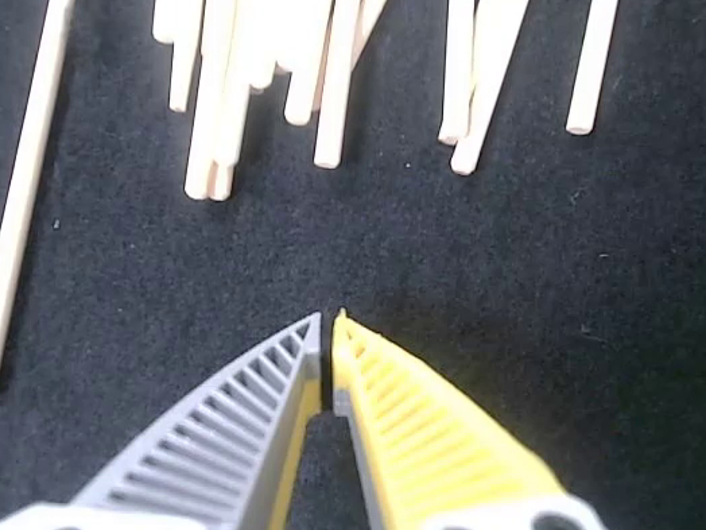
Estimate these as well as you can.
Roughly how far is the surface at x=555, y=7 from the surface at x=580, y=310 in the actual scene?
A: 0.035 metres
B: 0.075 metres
B
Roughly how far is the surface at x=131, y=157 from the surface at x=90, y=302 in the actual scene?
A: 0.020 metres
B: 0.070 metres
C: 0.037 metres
C
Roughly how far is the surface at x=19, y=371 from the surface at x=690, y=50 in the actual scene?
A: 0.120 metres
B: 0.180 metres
B
